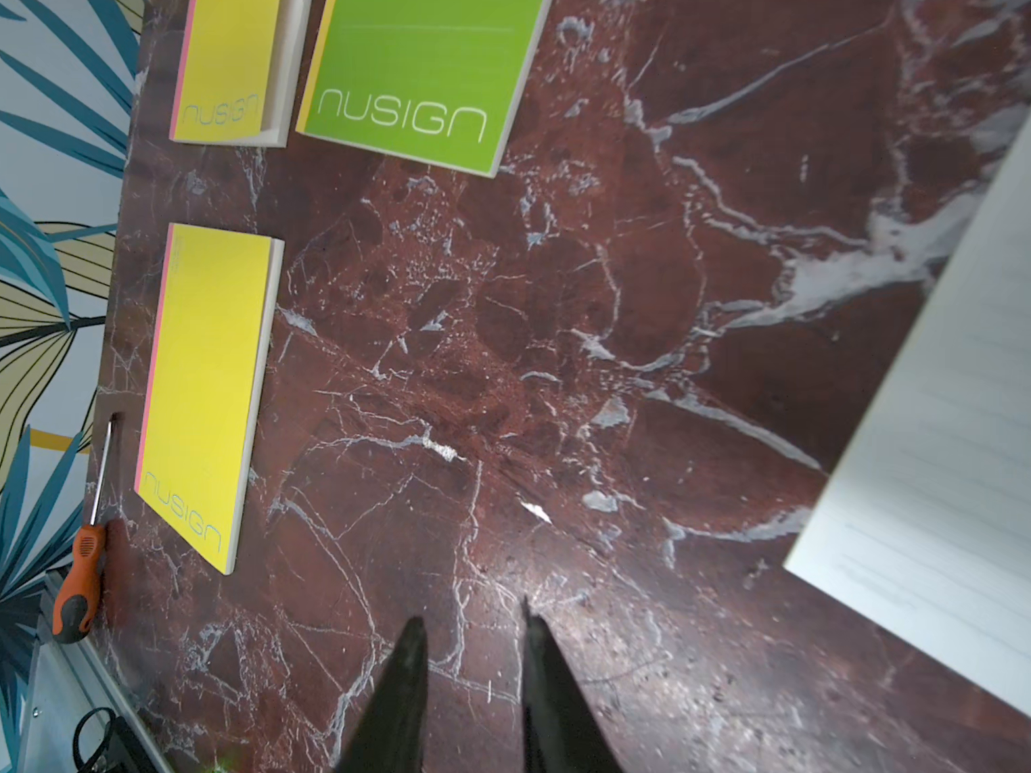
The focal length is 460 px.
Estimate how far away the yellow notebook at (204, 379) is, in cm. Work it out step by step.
Actual span ≈ 21.1 cm
Endpoints: (181, 535), (227, 231)
Span in the image = sqrt((227 - 181)^2 + (535 - 231)^2) = 307 px
Depth = focal length * actual span / span in the image = 460 * 21.1 / 307 = 31.6 cm
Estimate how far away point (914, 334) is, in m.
0.128
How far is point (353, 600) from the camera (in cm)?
24.6
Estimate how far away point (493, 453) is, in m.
0.201
